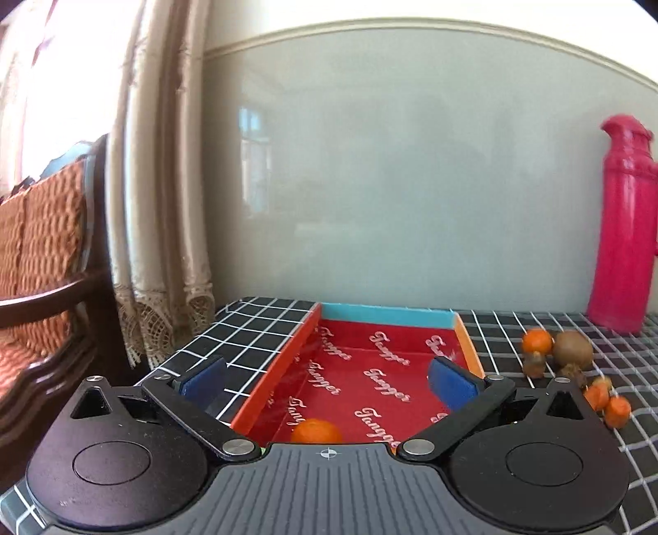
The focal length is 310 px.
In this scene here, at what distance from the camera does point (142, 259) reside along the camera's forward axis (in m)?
0.49

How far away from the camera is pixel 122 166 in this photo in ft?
1.49

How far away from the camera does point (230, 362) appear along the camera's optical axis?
347 mm

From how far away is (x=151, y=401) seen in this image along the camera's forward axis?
0.252 ft

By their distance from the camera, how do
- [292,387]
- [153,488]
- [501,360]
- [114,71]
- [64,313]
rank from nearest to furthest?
[153,488] → [292,387] → [501,360] → [114,71] → [64,313]

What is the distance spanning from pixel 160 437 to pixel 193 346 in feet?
1.15

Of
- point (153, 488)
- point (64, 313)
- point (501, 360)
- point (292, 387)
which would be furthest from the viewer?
point (64, 313)

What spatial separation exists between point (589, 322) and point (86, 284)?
0.97 meters

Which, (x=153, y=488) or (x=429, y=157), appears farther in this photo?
(x=429, y=157)

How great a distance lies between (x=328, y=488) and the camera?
1.91 inches

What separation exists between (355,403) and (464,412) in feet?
0.71

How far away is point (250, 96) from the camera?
0.53 metres

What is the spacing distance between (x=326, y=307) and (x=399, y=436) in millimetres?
186

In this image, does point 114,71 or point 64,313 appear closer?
point 114,71

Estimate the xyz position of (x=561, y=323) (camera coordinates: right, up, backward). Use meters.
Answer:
(0.403, -0.067, -0.415)

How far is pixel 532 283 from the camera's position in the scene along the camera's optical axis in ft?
1.59

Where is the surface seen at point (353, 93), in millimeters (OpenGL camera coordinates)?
(46, 348, -482)

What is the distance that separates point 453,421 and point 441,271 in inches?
19.45

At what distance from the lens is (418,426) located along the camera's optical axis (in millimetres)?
238

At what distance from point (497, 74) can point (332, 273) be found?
1.663 ft

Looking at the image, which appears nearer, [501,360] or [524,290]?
[501,360]

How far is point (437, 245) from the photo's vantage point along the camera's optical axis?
0.52 metres

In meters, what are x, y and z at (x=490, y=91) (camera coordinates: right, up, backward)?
(0.293, 0.347, -0.416)
